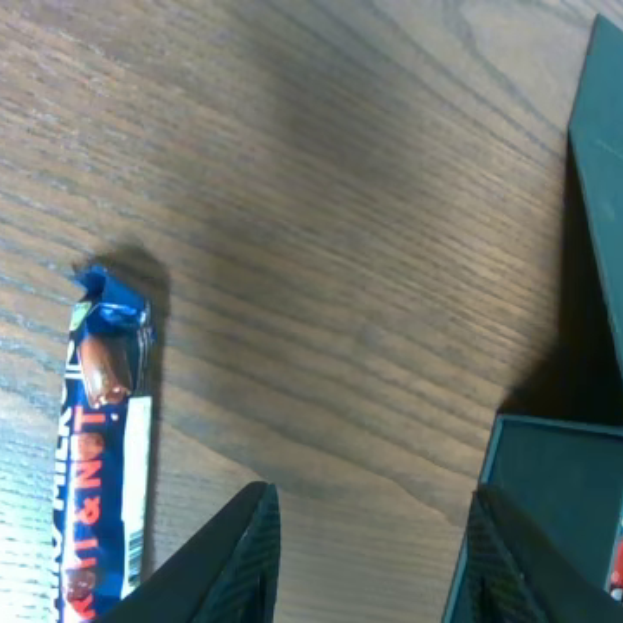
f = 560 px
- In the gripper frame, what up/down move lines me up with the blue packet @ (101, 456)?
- down by 4.9cm
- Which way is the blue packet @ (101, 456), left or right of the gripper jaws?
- left
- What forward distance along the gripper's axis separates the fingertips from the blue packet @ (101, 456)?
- 7.1cm
